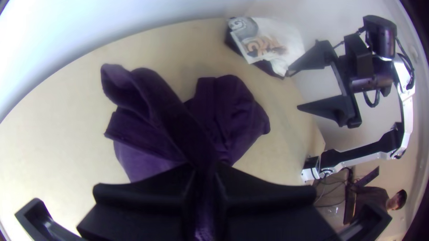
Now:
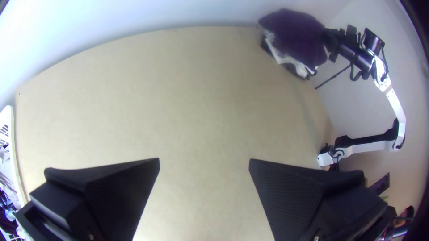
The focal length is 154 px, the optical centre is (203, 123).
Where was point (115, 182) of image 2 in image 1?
on the gripper
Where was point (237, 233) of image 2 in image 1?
out of view
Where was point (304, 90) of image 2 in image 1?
[282, 92]
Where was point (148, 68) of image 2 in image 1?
[73, 122]
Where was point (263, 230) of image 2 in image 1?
out of view
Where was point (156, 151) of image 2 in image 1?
hidden
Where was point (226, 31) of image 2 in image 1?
[176, 30]
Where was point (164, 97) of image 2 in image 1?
[97, 161]
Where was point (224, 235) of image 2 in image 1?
out of view
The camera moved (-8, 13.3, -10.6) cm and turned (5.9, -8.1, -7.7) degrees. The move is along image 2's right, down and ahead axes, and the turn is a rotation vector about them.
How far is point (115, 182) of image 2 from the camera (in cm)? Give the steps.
Match in image 1: it moves with the camera, so can't triangulate
Estimated depth ≈ 5.7 cm
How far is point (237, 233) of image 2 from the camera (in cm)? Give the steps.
Match in image 1: out of view, so can't triangulate
Estimated depth ≈ 29.6 cm
